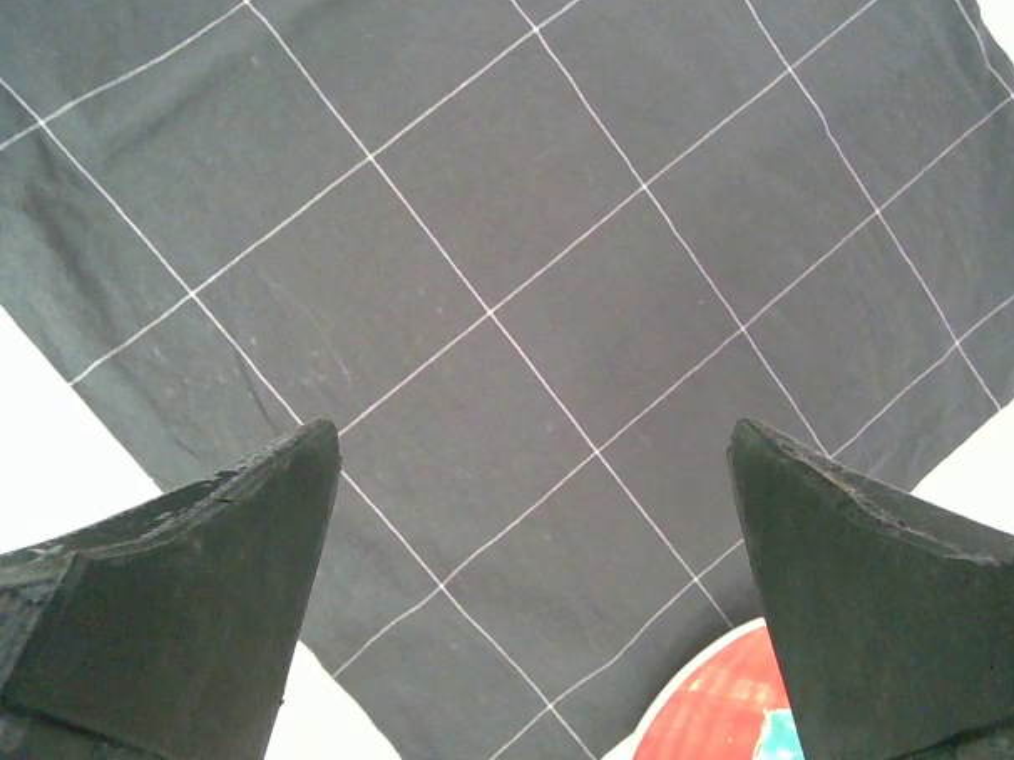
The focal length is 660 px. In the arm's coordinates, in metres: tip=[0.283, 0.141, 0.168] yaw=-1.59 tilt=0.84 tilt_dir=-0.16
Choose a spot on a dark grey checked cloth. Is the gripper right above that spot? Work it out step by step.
Dark grey checked cloth: pixel (532, 220)
Where the gripper would land: (481, 371)
Gap right in the image ≈ 0.024 m
Gap up in the image ≈ 0.070 m
Image right, in the arm's axes = (cos(yaw), sin(yaw)) = (cos(-1.59), sin(-1.59)) = (-0.019, -1.000)
Image up, in the arm's axes = (-sin(yaw), cos(yaw)) = (1.000, -0.019)
Move = gap right × image right + gap up × image up = 0.024 × (-0.019, -1.000) + 0.070 × (1.000, -0.019) = (0.070, -0.025) m
Goal = tip + move = (0.283, 0.141) + (0.070, -0.025) = (0.353, 0.116) m
Distance to move = √(0.070² + (-0.025)²) = 0.074 m
Lined up (within 0.02 m)? 0.074 ≥ 0.02, so no
